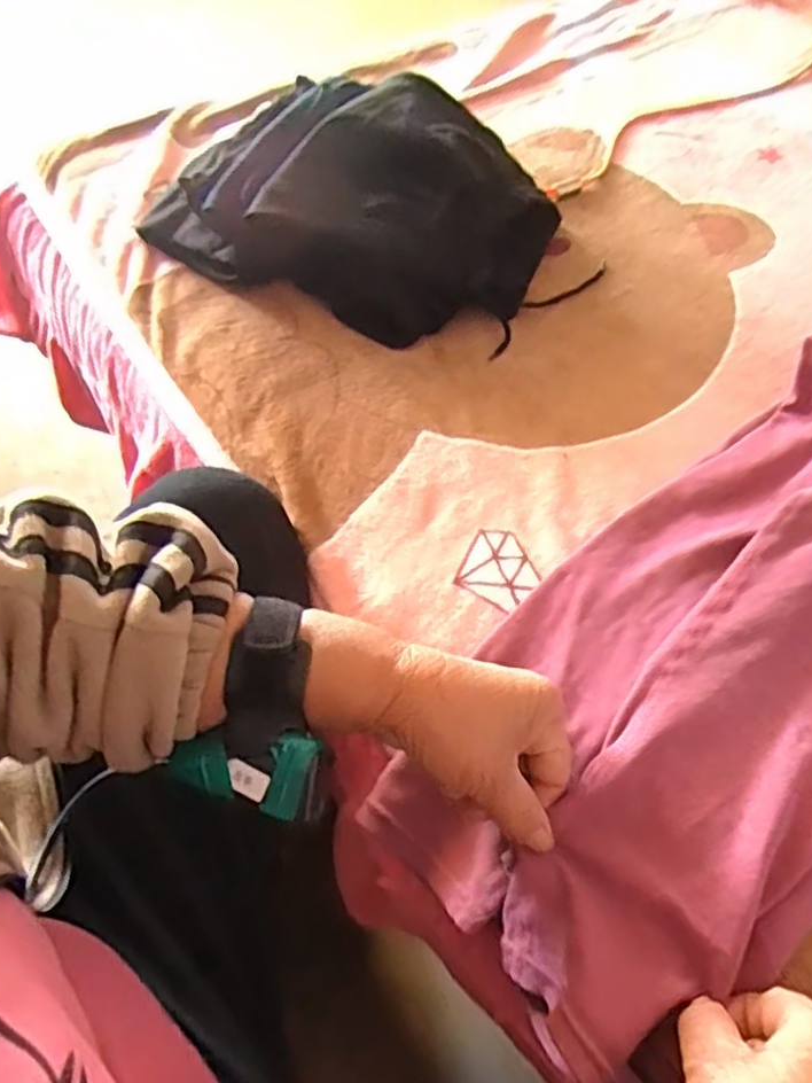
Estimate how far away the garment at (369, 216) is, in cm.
71.4
